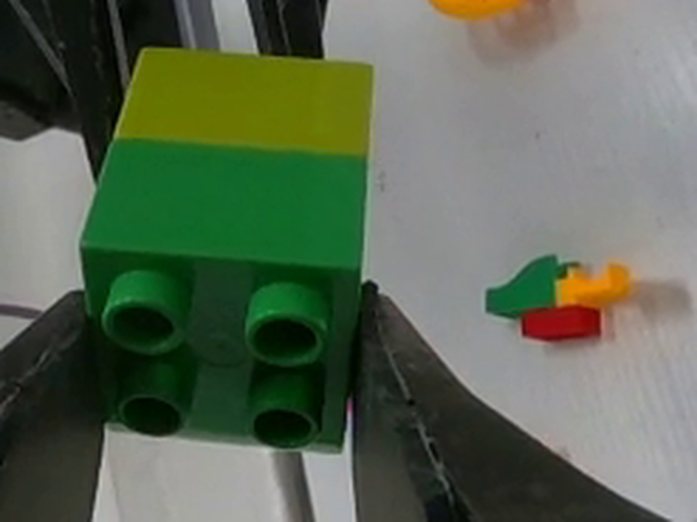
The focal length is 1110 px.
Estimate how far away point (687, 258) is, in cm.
38.0
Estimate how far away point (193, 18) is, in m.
0.636
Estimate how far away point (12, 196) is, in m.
0.770
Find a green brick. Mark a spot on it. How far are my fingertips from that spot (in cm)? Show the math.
Where the fingertips would meet: pixel (228, 315), depth ≈ 14.9 cm
Green brick: pixel (224, 246), depth ≈ 12.2 cm
Ahead = object depth − fingertip depth = 12.2 − 14.9 = -2.7 cm
Right of the fingertips ≈ 0.1 cm
Down from the fingertips ≈ -1.1 cm
Straight-line distance = √(ahead² + right² + down²) = √((-2.7)² + 0.1² + (-1.1)²) = 2.9 cm
